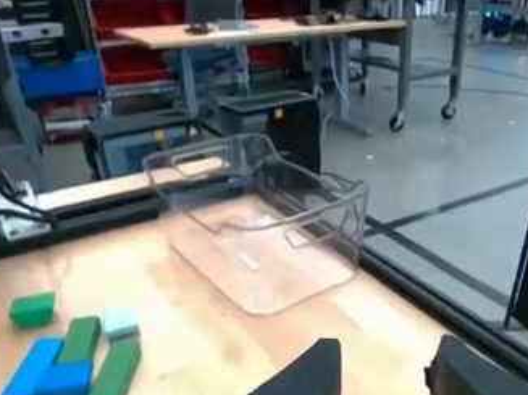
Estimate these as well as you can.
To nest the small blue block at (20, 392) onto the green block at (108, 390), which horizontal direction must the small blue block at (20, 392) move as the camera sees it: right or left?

Right

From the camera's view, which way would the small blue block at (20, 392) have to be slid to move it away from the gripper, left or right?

Left

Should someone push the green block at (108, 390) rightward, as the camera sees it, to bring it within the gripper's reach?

Yes

